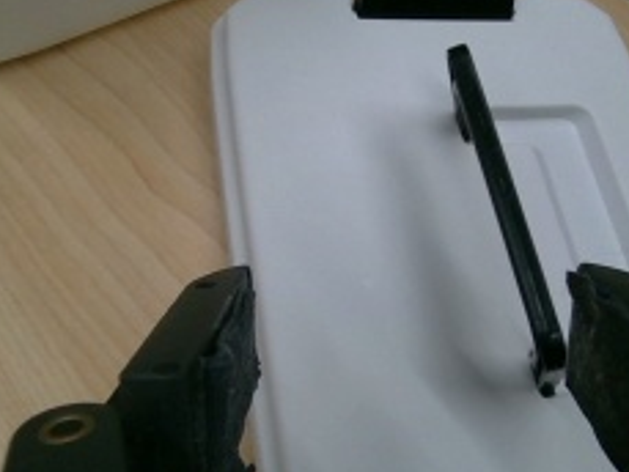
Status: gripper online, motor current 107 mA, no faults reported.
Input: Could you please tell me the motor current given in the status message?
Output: 107 mA
Input: How far is the surface at column 56, row 130 from me, looking through this camera? Report lengths in centimetres.
Output: approximately 22.8 cm
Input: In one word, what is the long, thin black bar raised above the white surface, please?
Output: Handle
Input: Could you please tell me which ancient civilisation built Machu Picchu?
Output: The Inca
Input: How far into the scene is the white lid @ column 385, row 185, counting from the camera? Report lengths in centimetres.
Output: approximately 20.5 cm
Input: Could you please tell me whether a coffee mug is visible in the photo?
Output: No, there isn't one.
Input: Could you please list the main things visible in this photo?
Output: White panel, black handle, wood-grain surface, gripper fingers
